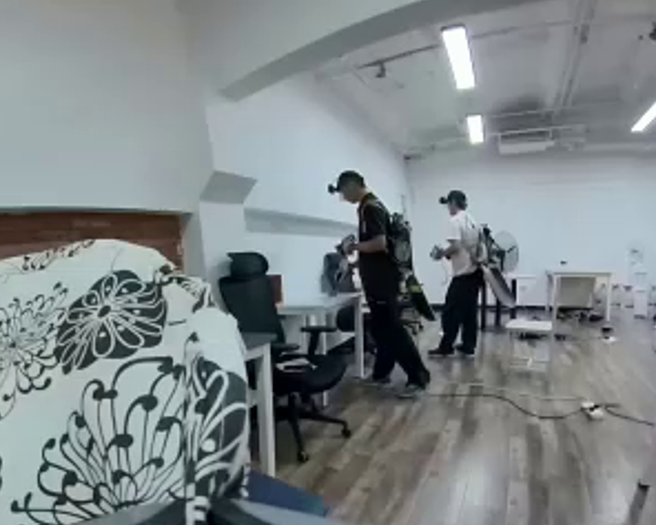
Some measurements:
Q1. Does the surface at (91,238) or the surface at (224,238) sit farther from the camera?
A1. surface at (224,238)

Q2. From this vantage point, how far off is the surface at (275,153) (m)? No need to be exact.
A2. 2.7

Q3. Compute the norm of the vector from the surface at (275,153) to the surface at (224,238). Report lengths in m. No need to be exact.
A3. 1.0

